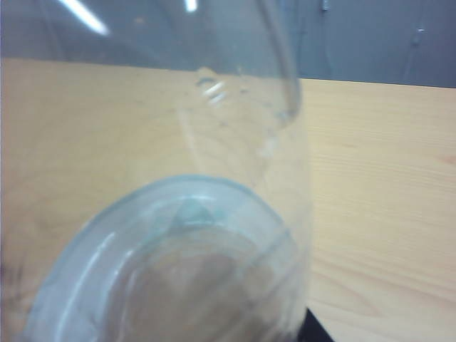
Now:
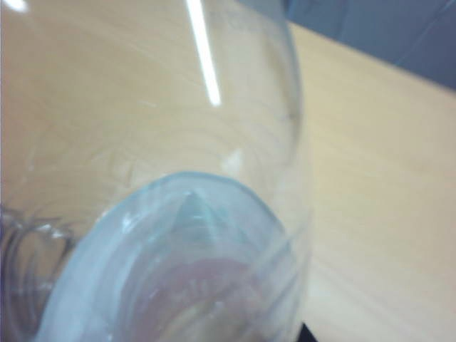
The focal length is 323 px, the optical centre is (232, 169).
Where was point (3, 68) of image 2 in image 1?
out of view
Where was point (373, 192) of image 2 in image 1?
[305, 170]
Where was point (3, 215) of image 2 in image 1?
out of view
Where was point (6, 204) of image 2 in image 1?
out of view
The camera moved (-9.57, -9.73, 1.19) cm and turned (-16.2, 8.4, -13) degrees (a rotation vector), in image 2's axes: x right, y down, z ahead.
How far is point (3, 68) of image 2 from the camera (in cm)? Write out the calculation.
Same point in image 1: out of view, so can't triangulate
Depth ~ 30.8 cm
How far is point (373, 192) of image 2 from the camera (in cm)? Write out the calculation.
Same point in image 1: (305, 170)
Lens distortion: small
Corrected for the turn = (305, 170) rotated by (16.2, -8.4, 13) degrees = (267, 89)
Disparity in x = 267 - 373 = -106 px
Pixels from centre = 267 - 232 = 35 px
Depth = (focal length * move right - pixels from centre * move ahead) / disparity = (323 * (-9.57) - 35 * 1.19) / (-106) = (-3091.11 - 41.65) / (-106) = -3132.76 / (-106) = 29.6 cm
